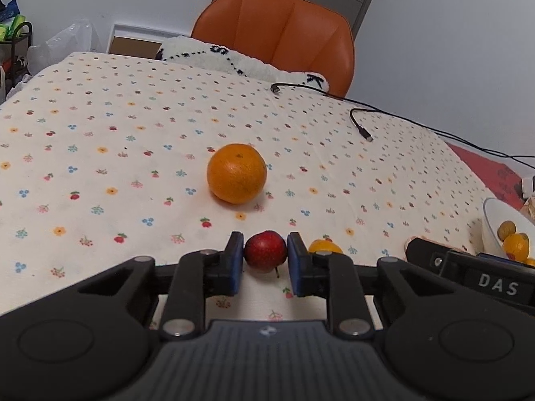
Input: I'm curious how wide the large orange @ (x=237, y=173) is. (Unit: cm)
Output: 4.1 cm
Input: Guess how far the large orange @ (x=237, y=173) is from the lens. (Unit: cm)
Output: 19.5 cm
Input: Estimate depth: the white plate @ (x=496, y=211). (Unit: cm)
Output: 30.6 cm
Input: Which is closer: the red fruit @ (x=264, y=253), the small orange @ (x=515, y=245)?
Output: The red fruit
